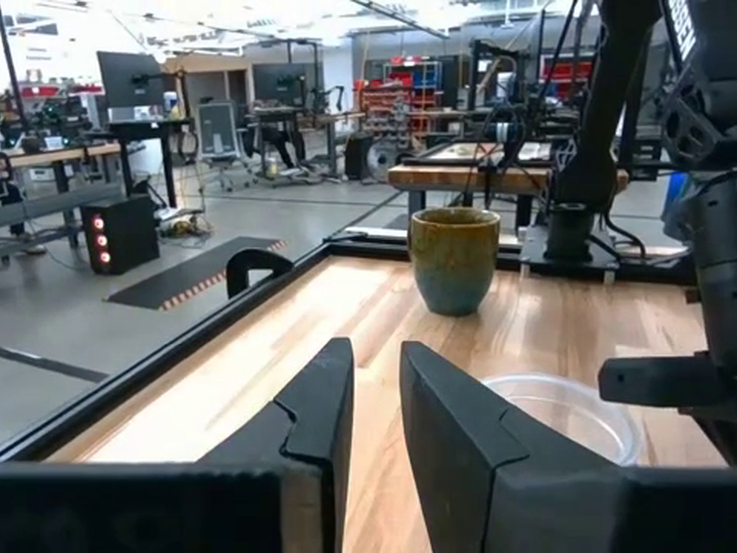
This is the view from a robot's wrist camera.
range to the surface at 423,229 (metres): 0.66
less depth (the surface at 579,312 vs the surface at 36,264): surface at 579,312
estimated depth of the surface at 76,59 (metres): 5.10
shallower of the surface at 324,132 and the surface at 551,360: surface at 551,360
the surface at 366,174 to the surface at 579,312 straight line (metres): 5.36
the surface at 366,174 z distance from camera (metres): 5.89
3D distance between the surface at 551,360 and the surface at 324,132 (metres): 6.09
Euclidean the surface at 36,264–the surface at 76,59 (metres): 2.47
